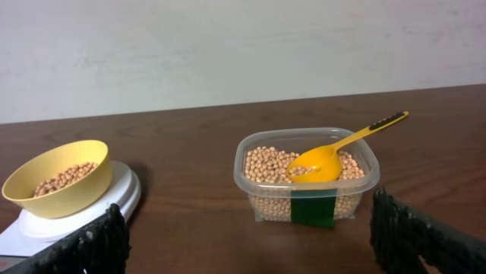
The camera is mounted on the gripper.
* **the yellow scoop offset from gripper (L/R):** 9.6 centimeters to the right.
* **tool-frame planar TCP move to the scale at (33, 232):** 24.7 centimeters to the left, then 15.4 centimeters down.
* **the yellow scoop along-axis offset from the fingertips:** 19.3 centimeters.
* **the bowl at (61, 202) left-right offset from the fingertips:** 20.4 centimeters to the left.
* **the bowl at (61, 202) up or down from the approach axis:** Down.
